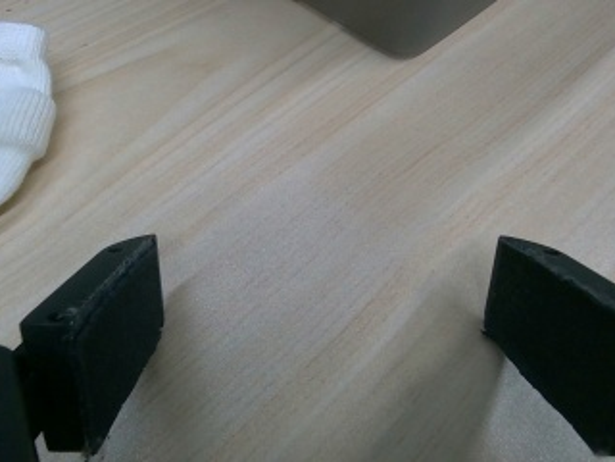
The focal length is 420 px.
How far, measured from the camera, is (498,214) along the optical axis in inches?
4.72

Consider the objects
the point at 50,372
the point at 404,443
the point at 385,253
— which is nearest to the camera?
the point at 50,372

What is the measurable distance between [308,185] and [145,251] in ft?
0.18

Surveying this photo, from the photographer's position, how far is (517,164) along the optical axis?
0.422ft

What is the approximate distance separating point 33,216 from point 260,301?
69 millimetres

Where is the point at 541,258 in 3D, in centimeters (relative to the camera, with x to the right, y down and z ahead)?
(4.3, 0.5, 7.9)

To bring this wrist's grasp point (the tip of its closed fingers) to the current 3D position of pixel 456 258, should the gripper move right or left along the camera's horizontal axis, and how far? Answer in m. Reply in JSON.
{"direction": "right", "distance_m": 0.035}

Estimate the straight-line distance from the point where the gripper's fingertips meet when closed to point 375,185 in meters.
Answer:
0.03

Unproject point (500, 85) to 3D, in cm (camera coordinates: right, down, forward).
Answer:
(6.6, -5.0, 14.5)

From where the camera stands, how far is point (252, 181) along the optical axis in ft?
0.40

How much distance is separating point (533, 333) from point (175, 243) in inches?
3.36

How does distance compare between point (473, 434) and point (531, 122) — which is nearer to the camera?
point (473, 434)

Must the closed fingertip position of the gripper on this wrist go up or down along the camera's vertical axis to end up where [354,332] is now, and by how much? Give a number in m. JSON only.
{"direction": "down", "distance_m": 0.018}

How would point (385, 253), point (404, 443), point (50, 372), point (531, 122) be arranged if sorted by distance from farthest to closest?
point (531, 122)
point (385, 253)
point (404, 443)
point (50, 372)

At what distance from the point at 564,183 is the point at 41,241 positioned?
0.15 meters

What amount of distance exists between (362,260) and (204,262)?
4.2cm

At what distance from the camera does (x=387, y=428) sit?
0.09m

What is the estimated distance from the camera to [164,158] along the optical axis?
0.12 meters

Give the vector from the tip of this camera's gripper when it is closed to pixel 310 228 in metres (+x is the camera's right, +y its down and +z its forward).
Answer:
(-0.004, -0.007, 0.002)

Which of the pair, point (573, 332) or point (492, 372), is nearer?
point (573, 332)

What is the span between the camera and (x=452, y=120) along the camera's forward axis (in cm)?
13.6

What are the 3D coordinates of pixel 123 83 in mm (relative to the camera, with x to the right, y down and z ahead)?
(-63, -50, 138)

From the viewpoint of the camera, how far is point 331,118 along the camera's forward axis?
135mm

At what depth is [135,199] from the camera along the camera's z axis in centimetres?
11.7

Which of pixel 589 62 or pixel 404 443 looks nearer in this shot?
pixel 404 443

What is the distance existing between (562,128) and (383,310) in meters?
0.09

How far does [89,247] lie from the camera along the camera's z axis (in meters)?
0.11
